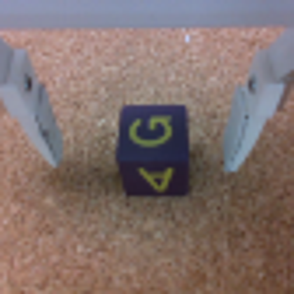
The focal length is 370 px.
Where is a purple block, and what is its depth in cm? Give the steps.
Location: (152, 152)
Endpoints: (117, 150), (187, 150)
Apparent size = 187 - 117 = 70 px
True size ≈ 3.3 cm
Distance = focal length · true size / apparent size = 370 · 3.3 / 70 = 17.4 cm
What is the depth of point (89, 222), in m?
0.21
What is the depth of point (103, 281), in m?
0.19
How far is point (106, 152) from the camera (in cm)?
22.9
